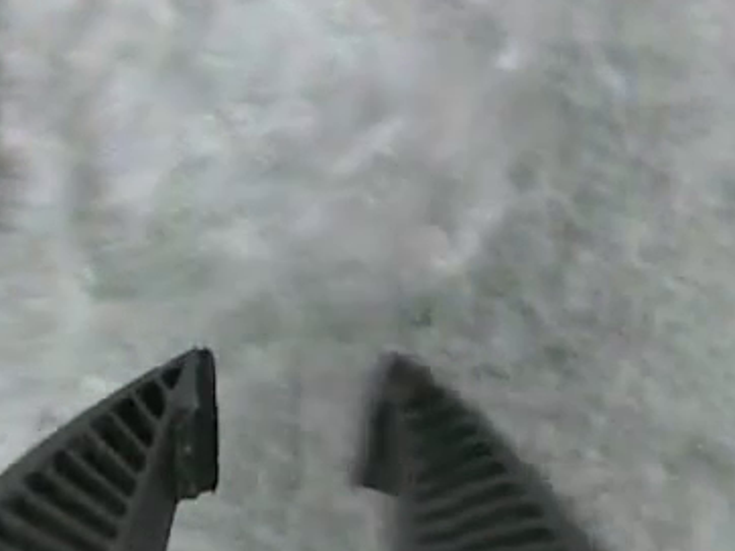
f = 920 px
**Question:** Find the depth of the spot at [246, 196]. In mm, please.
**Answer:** ~170 millimeters

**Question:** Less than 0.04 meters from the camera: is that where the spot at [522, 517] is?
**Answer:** no

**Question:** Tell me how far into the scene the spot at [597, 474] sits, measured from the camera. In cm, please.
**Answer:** ~18.2 centimeters

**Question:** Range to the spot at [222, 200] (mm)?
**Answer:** ~169 millimeters

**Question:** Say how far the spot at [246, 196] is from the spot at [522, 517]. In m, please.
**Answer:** ~0.088 meters

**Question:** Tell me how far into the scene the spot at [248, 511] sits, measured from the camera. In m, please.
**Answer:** ~0.166 meters

